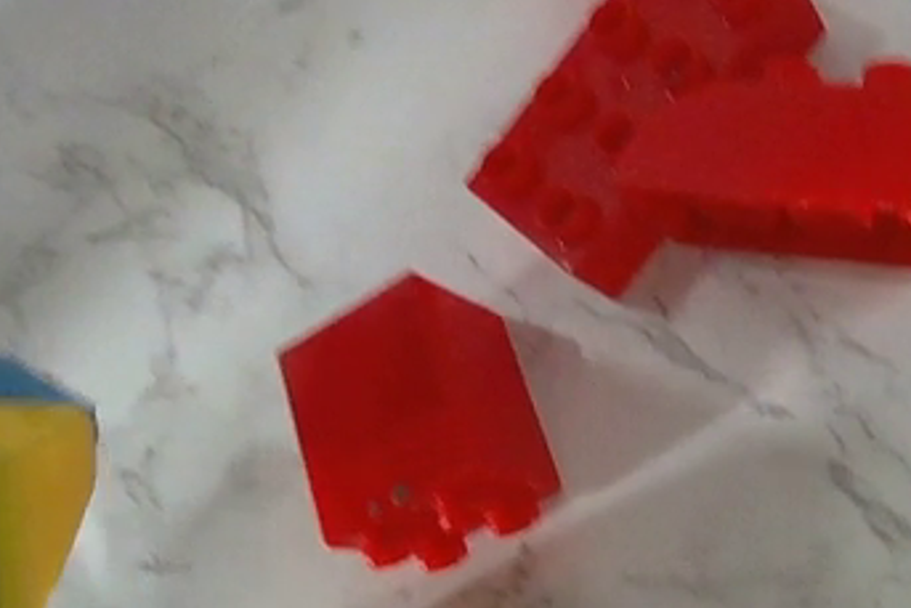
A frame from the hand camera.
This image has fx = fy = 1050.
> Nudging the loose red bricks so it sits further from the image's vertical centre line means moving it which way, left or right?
Right.
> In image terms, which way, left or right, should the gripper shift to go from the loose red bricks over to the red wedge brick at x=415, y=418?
Left.
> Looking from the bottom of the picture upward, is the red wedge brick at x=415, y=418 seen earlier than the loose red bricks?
Yes.
